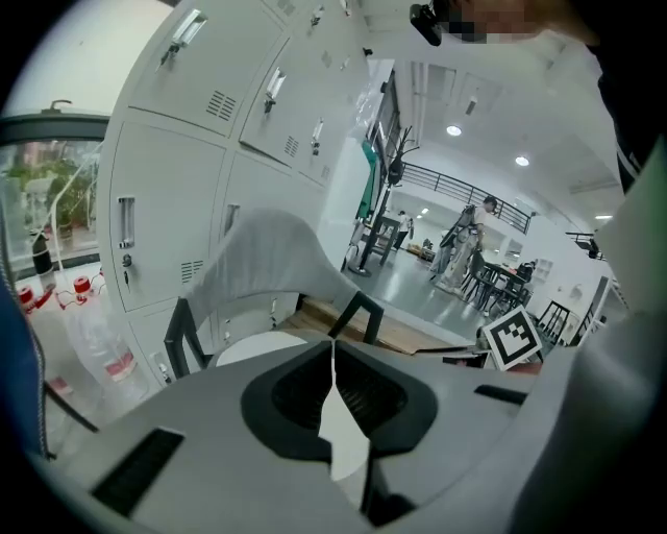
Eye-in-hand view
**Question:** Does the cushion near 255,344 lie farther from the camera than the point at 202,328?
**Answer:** No

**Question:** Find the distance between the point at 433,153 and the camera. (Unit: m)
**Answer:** Approximately 4.381m

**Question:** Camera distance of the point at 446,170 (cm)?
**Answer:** Approximately 438.6cm

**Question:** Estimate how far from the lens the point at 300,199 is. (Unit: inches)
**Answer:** Approximately 27.3in

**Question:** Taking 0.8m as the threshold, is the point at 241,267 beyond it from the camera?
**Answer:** No

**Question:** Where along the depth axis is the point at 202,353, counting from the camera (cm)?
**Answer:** Approximately 31.5cm

